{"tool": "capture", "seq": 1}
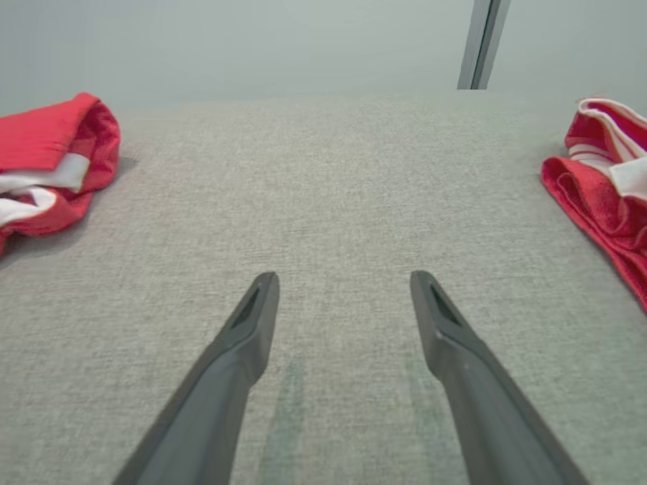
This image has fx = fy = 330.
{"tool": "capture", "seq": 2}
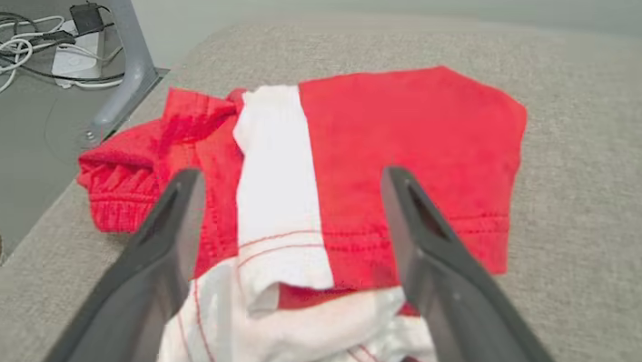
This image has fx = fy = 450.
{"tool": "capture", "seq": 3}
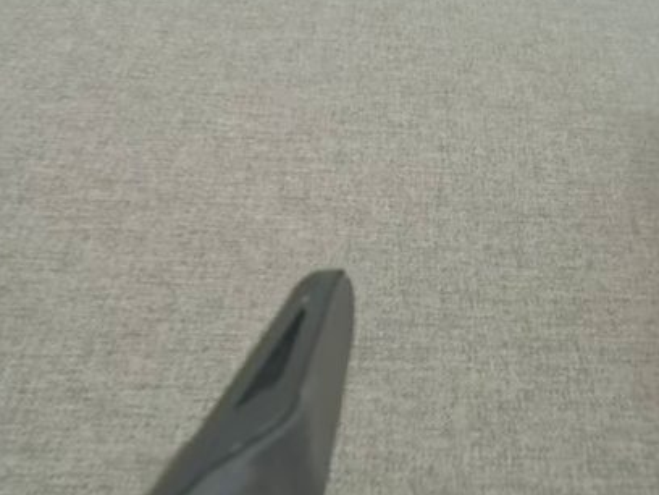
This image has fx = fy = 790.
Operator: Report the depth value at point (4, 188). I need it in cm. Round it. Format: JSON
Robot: {"value_cm": 22}
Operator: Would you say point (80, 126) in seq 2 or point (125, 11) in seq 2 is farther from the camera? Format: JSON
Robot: {"value": "point (80, 126) in seq 2"}
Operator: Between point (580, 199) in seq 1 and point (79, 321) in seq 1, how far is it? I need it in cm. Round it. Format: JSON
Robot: {"value_cm": 27}
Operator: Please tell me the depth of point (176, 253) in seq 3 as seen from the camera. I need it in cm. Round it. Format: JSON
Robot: {"value_cm": 20}
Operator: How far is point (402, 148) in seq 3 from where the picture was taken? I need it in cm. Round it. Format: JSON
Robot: {"value_cm": 23}
